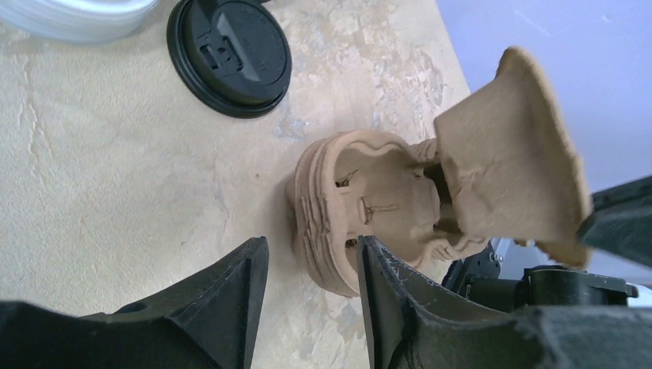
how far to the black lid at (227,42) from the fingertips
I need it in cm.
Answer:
About 15.2 cm
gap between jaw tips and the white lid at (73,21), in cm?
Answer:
About 15.1 cm
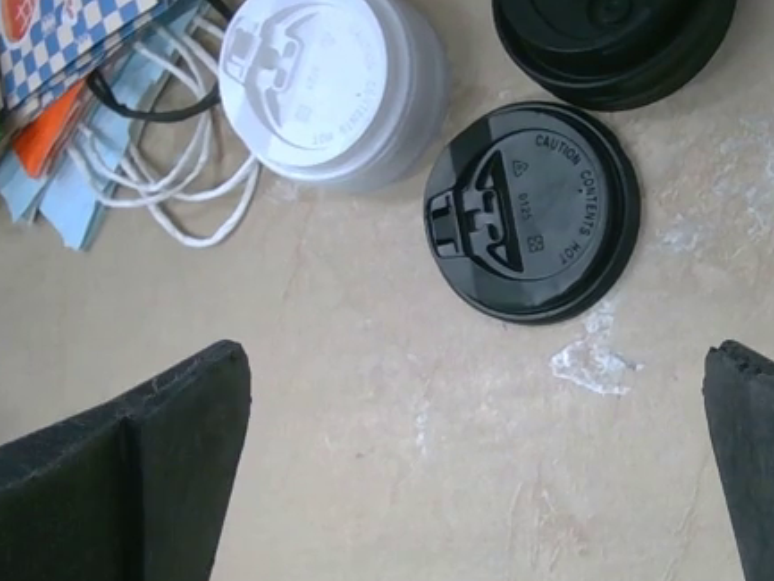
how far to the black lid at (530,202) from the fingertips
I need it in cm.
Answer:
About 16.0 cm
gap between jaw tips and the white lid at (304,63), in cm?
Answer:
About 21.0 cm
